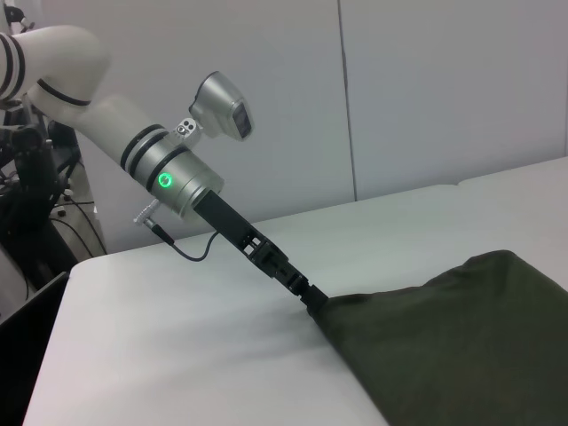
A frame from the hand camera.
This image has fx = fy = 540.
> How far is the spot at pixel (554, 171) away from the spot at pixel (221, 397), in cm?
I get 66.3 cm.
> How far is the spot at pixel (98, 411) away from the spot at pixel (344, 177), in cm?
I get 53.5 cm.
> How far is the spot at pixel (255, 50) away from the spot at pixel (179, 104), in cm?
I get 13.3 cm.
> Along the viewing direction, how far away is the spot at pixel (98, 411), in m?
Roughly 0.457 m from the viewpoint.
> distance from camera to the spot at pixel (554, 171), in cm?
It's 85.6 cm away.
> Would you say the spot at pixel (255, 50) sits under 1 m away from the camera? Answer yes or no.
yes
